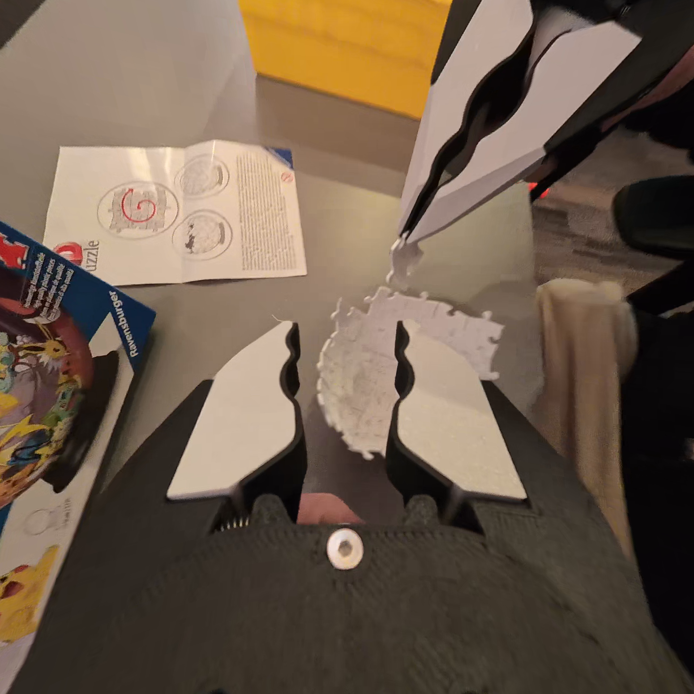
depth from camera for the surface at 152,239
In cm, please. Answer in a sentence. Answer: The camera sees the surface at 152,239 at a depth of 25.0 cm.
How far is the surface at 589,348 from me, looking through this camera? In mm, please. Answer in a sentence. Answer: Measured from the camera, the surface at 589,348 is 274 mm away.
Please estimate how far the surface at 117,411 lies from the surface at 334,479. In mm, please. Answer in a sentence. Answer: The vector from the surface at 117,411 to the surface at 334,479 has a length of 153 mm.
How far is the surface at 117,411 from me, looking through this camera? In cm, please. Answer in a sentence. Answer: In this image, the depth of the surface at 117,411 is roughly 19.2 cm.
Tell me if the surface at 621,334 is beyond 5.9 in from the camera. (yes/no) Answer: Yes
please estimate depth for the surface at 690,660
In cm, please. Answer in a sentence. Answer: The depth of the surface at 690,660 is 19.1 cm.
